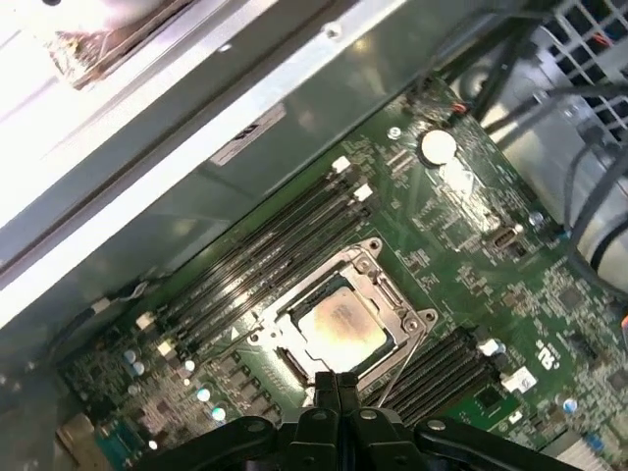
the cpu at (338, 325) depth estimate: 233 mm
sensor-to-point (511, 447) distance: 96 mm
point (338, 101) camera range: 170 mm
